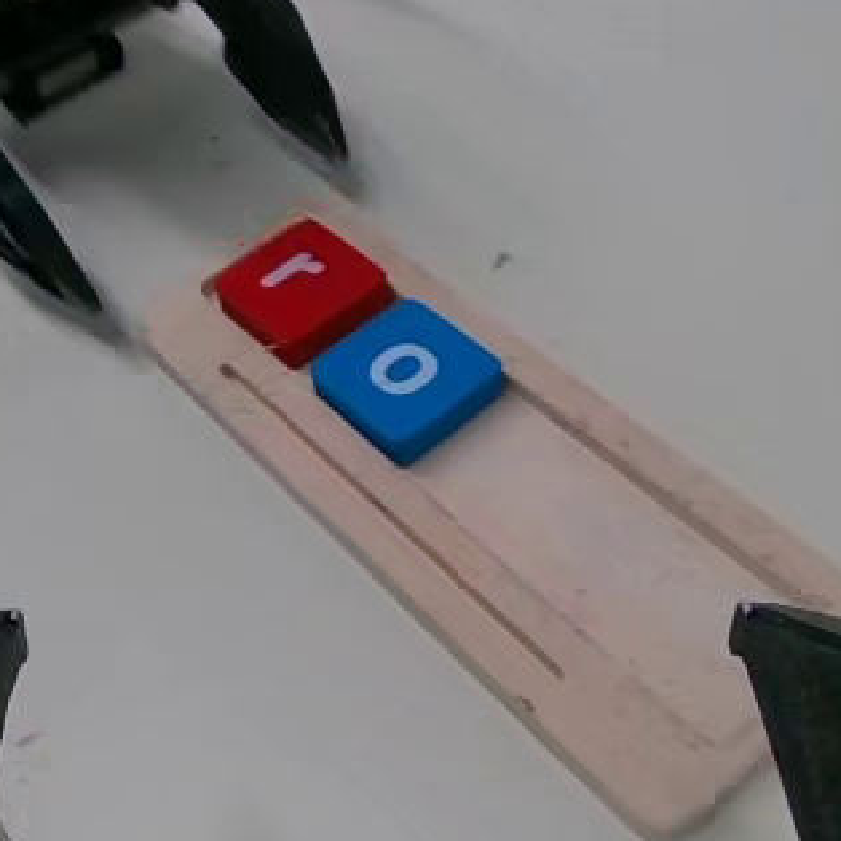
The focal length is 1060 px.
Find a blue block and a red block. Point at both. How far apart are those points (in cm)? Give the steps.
Blue block: pixel (408, 378), depth ≈ 23.3 cm
Red block: pixel (306, 285), depth ≈ 25.3 cm
Gap across the image ≈ 3.4 cm
Depth gap = 25.3 − 23.3 = 2.0 cm
Total distance = √(gap across the image² + depth gap²) = √(3.4² + 2.0²) = 3.9 cm
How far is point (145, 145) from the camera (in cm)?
30.6
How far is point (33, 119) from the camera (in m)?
0.317
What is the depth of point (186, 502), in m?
0.238
